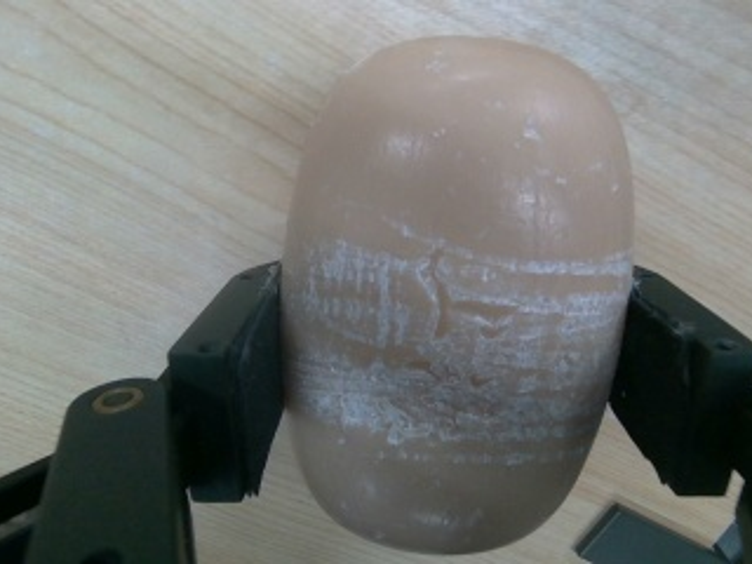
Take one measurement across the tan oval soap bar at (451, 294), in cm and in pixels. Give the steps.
Physical span: about 5.4 cm
Edges: (283, 294), (626, 294)
Span in pixels = 626 - 283 = 343 px
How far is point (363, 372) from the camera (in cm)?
7.6
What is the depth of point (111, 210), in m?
0.118
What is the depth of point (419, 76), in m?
0.070
